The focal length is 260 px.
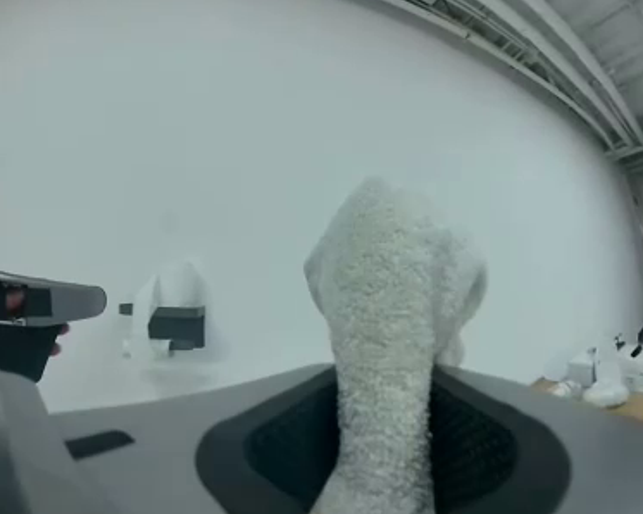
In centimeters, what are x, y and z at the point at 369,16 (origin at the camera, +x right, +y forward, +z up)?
(16.4, 91.4, 111.1)

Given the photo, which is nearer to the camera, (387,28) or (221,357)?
(221,357)

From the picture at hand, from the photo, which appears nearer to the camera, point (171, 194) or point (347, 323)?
point (347, 323)

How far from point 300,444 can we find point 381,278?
6.4 cm

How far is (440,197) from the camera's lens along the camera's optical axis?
86.8 cm

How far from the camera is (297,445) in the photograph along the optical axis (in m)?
0.076

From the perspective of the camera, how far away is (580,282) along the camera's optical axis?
110.0 centimetres

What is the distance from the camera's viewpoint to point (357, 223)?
0.103 m

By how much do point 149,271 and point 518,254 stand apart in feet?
4.374

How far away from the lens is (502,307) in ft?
2.895

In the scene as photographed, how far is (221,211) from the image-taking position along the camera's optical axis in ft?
2.175

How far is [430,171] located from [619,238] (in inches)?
97.42

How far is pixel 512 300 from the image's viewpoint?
0.905 metres

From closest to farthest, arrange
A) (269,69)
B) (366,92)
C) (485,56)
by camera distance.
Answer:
(269,69) < (366,92) < (485,56)

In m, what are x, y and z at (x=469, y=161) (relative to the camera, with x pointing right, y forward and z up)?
(0.623, 0.945, 0.413)

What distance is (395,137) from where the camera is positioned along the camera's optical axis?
0.847 m

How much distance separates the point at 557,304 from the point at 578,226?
67.0cm

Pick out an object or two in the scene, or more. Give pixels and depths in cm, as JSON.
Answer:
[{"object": "cloth", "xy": [388, 364], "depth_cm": 8.8}]
